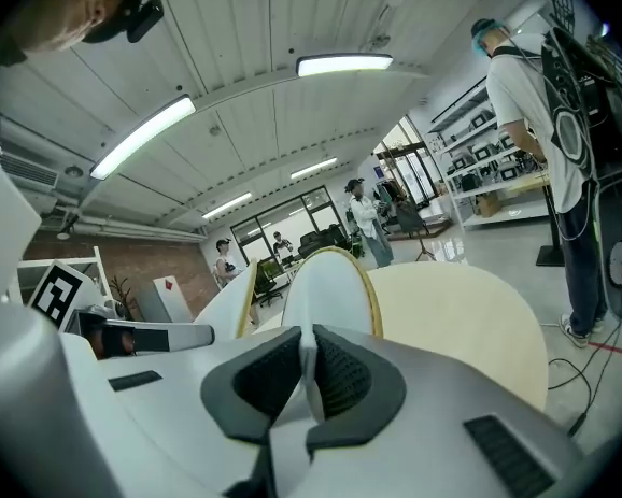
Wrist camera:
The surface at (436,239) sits 2.73 meters from the camera.
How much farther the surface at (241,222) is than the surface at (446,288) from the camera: 4.26 meters.
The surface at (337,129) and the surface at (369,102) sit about 0.86 meters from each other.
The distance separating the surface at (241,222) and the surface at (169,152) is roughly 3.20 meters.
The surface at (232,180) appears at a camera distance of 3.03 meters.
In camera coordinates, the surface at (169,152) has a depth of 1.52 meters.
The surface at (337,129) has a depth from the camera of 2.98 meters.
